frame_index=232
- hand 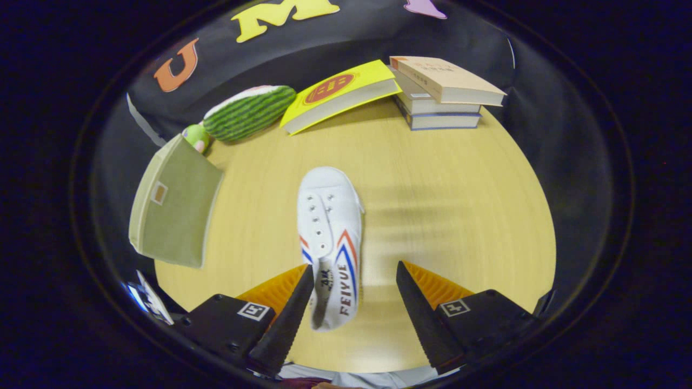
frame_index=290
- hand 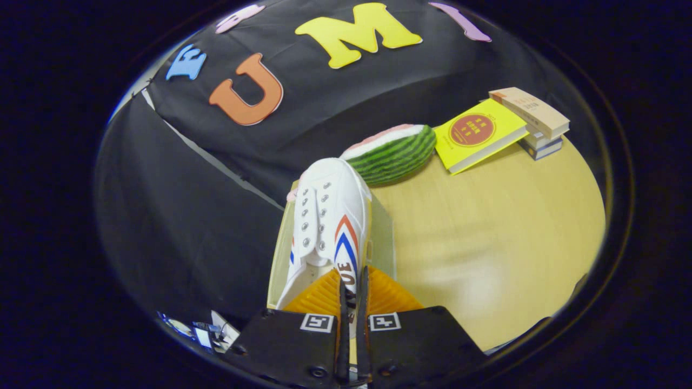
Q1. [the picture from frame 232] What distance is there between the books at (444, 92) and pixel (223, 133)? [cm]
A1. 52.2 centimeters

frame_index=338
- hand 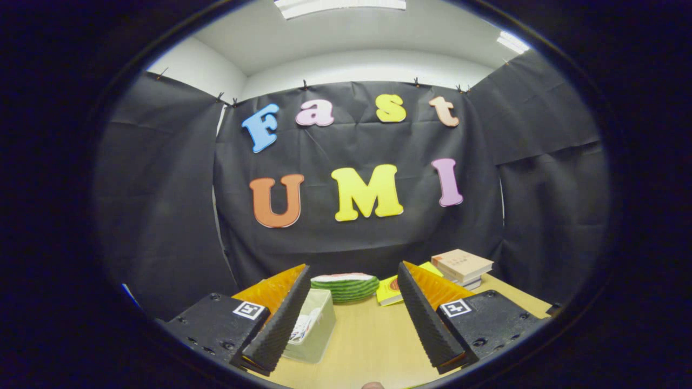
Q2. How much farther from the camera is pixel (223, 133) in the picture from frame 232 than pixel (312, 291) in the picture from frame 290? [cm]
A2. 25.1 centimeters

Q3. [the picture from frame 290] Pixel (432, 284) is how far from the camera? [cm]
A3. 26.7 centimeters

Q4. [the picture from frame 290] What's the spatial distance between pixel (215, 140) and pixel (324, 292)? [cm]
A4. 95.1 centimeters

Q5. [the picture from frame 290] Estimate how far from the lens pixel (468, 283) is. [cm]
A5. 22.6 centimeters

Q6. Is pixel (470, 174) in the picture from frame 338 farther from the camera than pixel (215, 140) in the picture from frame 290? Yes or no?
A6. yes

